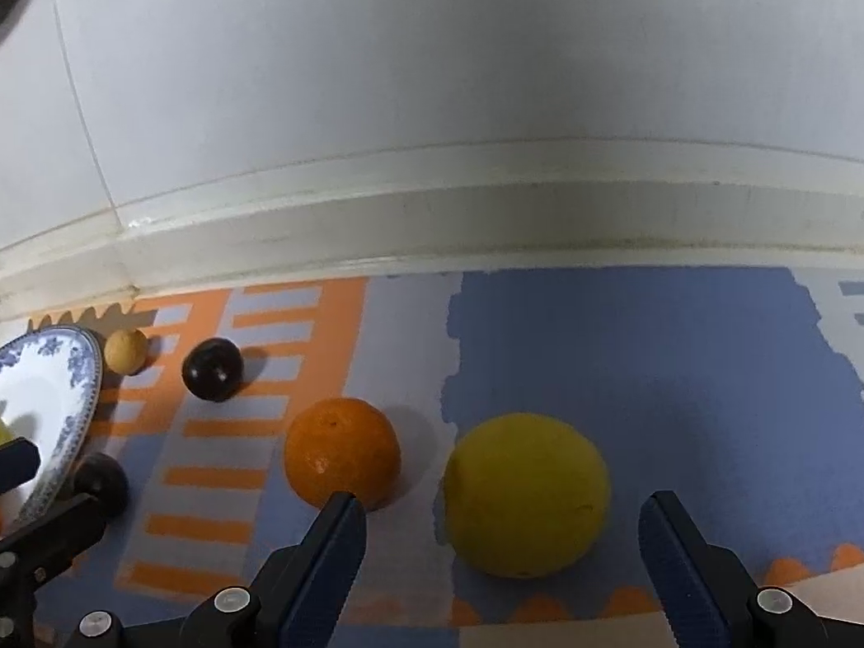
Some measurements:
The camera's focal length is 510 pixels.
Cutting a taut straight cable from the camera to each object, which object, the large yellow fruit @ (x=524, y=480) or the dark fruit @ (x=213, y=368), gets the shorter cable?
the large yellow fruit
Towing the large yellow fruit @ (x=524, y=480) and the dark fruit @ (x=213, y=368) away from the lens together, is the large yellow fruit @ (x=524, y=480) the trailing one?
yes
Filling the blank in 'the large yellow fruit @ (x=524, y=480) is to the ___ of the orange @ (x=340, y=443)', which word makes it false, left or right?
left
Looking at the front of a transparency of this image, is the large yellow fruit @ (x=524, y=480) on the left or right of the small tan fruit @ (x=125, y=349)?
right
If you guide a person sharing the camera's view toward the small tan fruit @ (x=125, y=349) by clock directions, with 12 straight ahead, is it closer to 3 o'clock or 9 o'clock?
9 o'clock
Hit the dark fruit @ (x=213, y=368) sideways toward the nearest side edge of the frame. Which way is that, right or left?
left
